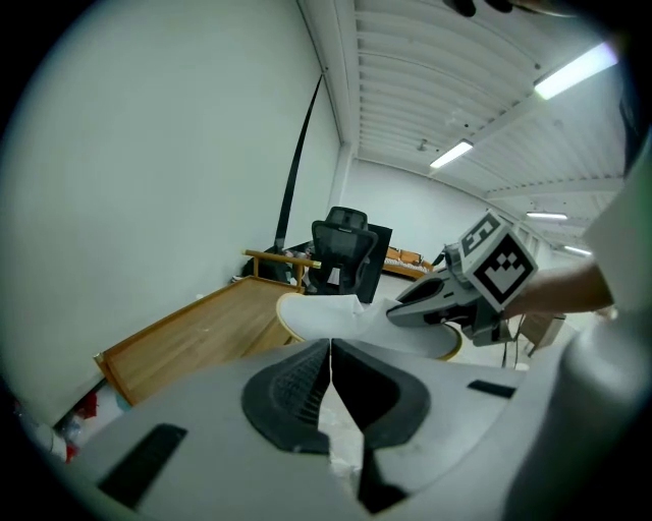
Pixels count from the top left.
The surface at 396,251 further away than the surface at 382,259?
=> yes
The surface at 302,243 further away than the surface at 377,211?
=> no
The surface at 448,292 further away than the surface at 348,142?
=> no
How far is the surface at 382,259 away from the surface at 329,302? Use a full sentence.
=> The estimated distance from the surface at 329,302 to the surface at 382,259 is 1.78 m.
